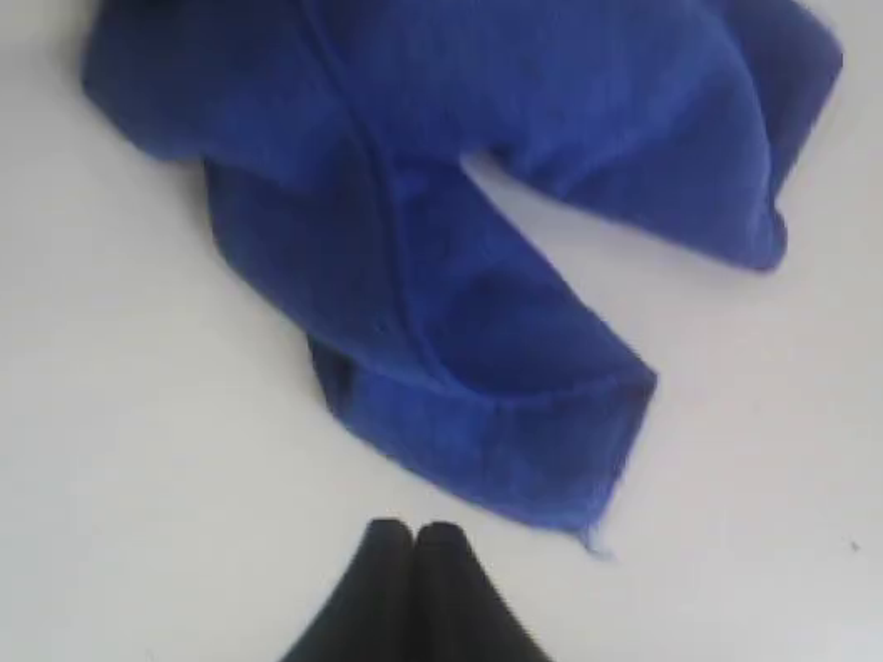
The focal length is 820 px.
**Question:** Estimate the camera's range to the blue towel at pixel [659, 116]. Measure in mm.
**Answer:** 207 mm

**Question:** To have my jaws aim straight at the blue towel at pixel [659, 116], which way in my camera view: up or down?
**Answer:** up

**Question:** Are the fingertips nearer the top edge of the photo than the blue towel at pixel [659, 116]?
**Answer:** no

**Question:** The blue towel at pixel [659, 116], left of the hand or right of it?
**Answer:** right

